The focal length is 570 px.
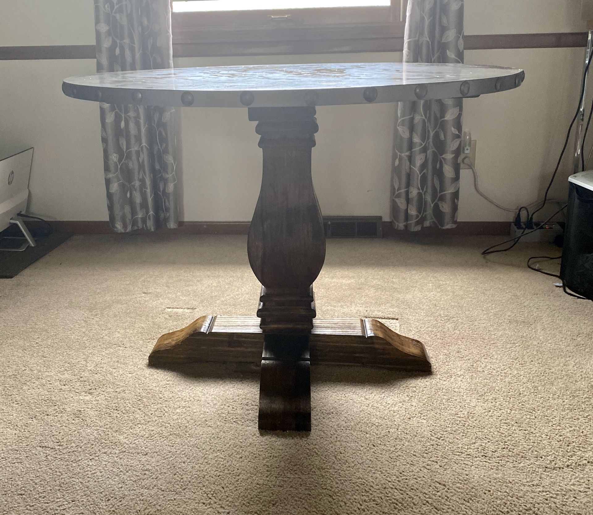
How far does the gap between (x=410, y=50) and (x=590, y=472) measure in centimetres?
188

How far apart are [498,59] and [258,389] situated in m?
1.95

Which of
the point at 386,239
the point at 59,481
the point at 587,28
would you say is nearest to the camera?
the point at 59,481

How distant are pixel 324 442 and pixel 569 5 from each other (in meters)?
2.27

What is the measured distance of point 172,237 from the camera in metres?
2.88

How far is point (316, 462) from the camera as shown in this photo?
123 centimetres

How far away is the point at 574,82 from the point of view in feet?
8.52

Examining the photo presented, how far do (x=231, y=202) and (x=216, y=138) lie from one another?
1.07ft

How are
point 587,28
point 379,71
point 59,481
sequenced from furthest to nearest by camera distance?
1. point 587,28
2. point 379,71
3. point 59,481

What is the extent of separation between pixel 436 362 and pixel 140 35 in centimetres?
195

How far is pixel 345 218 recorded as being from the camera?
9.23ft

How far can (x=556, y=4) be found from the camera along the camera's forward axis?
2514mm

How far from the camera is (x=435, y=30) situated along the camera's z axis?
2467 millimetres

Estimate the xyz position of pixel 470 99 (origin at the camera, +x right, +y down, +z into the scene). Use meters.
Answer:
(0.82, -0.74, 2.65)

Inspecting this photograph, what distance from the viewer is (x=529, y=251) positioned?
8.45ft

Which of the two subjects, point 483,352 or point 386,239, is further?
point 386,239

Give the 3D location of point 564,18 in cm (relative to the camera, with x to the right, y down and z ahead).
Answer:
(120, -107, 253)

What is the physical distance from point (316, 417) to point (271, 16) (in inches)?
77.7

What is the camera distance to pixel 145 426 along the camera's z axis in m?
1.35

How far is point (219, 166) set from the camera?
2.81 meters

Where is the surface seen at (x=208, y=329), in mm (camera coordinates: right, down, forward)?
(-251, 206, 1622)

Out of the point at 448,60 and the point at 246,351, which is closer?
the point at 246,351

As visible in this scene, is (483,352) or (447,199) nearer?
(483,352)
